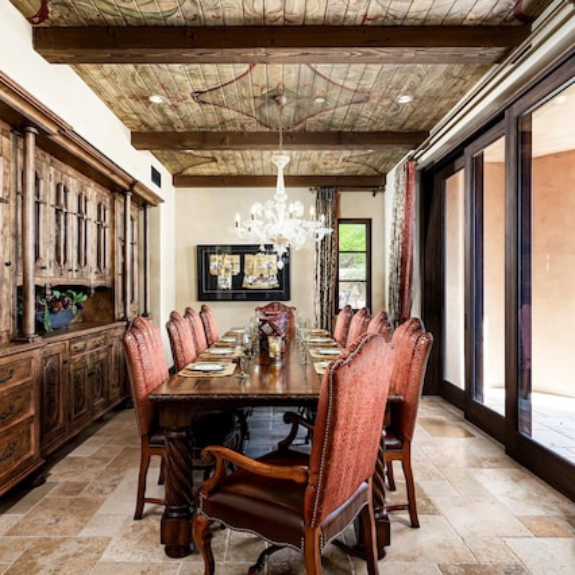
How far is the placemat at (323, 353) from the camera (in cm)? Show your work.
Opposite edges: (309, 351), (341, 351)
Real size ≈ 23.9 cm
Size in the image = 341 − 309 = 32 px
Focal length ≈ 430 px
Distance = focal length × real size / size in the image = 430 × 23.9 / 32 = 321.2 cm
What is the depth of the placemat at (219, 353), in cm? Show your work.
Opposite edges: (198, 354), (241, 354)
Real size ≈ 31.0 cm
Size in the image = 241 − 198 = 43 px
Distance = focal length × real size / size in the image = 430 × 31.0 / 43 = 310.0 cm
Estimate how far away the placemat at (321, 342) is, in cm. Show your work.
Opposite edges: (305, 341), (335, 342)
Real size ≈ 27.4 cm
Size in the image = √((335 − 305)² + (342 − 341)²) = 30 px
Distance = focal length × real size / size in the image = 430 × 27.4 / 30 = 392.7 cm
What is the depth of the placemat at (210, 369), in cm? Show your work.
Opposite edges: (180, 370), (235, 370)
Real size ≈ 33.1 cm
Size in the image = 235 − 180 = 55 px
Distance = focal length × real size / size in the image = 430 × 33.1 / 55 = 258.8 cm
